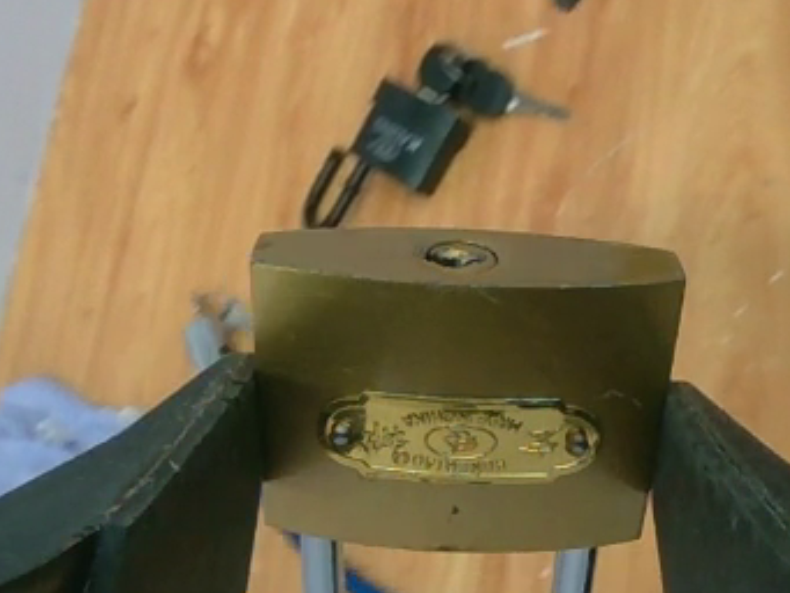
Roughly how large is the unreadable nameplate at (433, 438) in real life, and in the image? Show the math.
Actual size ~ 3.6 cm
Edges: (322, 433), (598, 446)
Size in the image = sqrt((598 - 322)**2 + (446 - 433)**2) = 276 px
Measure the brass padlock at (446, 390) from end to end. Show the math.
Actual size ~ 5.3 cm
Edges: (260, 390), (666, 390)
Size in the image = 666 - 260 = 406 px
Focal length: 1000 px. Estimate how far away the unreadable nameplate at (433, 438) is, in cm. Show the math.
Distance from the camera = focal length * actual size / size in the image = 1000 * 3.6 / 276 = 13.0 cm
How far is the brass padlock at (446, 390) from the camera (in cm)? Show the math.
Distance from the camera = focal length * actual size / size in the image = 1000 * 5.3 / 406 = 13.1 cm
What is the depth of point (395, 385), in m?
0.130
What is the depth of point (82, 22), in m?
0.772
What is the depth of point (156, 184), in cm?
67.7
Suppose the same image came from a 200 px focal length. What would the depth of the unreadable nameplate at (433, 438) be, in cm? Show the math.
Distance from the camera = focal length * actual size / size in the image = 200 * 3.6 / 276 = 2.6 cm
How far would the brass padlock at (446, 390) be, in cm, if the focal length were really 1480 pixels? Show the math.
Distance from the camera = focal length * actual size / size in the image = 1480 * 5.3 / 406 = 19.3 cm
